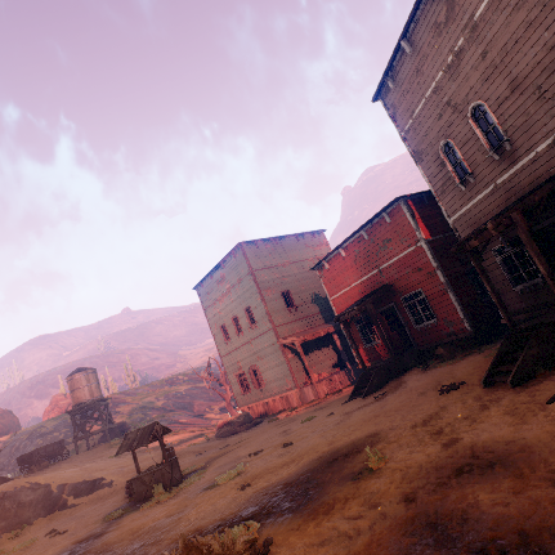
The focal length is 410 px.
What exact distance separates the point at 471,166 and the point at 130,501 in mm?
17299

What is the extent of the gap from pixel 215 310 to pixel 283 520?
25.3 metres

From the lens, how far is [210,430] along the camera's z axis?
31.6m

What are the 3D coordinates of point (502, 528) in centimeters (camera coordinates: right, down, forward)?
(239, 266, 471)

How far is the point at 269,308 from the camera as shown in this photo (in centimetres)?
2715

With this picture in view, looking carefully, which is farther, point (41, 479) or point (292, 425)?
point (41, 479)

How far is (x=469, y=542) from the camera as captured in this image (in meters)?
4.68

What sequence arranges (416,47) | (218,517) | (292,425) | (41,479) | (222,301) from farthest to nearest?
(222,301), (41,479), (292,425), (416,47), (218,517)

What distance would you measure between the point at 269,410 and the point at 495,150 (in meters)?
22.1

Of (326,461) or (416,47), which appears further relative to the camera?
(416,47)

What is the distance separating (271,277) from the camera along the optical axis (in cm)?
2825

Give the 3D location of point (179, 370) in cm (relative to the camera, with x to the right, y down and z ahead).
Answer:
(-1730, 1603, 7250)

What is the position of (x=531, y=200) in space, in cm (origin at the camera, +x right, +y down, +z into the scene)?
(634, -198, 1058)

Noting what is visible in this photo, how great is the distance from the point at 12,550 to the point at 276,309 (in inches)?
684

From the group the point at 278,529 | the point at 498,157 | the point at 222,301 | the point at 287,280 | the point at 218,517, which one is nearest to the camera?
the point at 278,529

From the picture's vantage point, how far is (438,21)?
12576 millimetres

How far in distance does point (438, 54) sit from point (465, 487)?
41.4 feet

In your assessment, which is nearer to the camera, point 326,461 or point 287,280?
point 326,461

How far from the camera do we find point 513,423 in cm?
759

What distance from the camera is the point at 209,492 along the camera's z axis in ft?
38.4

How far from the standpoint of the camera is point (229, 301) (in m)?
30.3

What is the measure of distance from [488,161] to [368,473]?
10037mm

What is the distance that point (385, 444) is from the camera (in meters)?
9.44
